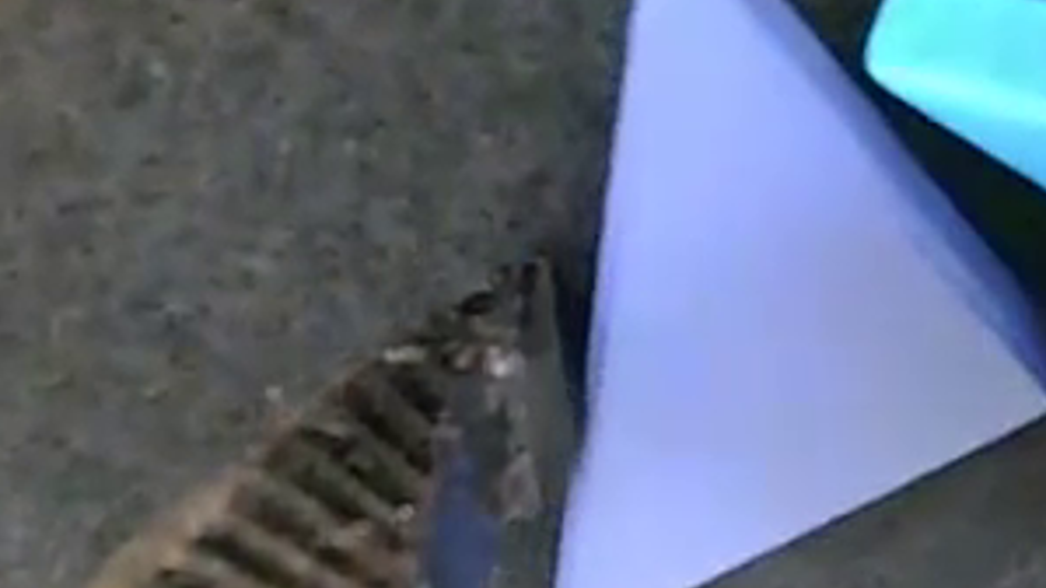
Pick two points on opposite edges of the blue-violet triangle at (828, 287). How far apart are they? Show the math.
Actual size ≈ 3.4 cm
Edge pixels: (599, 257), (1033, 314)
Size in pixels = √((1033 − 599)² + (314 − 257)²) = 438 px
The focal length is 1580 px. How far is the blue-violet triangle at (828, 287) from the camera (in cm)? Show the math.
Distance = focal length × actual size / size in pixels = 1580 × 3.4 / 438 = 12.3 cm
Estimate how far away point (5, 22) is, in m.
0.12
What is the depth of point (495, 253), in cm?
12.5
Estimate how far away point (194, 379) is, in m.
0.13
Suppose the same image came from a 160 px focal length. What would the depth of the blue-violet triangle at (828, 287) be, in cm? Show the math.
Distance = focal length × actual size / size in pixels = 160 × 3.4 / 438 = 1.2 cm
